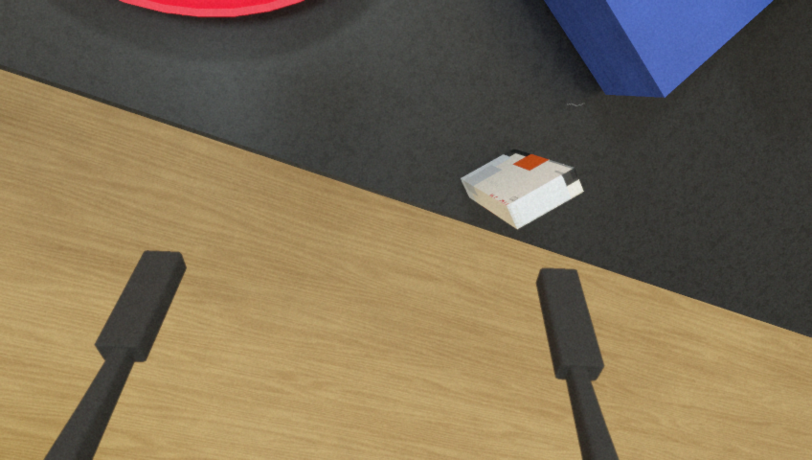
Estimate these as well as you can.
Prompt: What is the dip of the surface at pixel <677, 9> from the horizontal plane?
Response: 0°

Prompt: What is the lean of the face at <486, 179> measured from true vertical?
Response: 0°

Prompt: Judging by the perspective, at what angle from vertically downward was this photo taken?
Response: 20°

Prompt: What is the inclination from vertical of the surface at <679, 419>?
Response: 90°

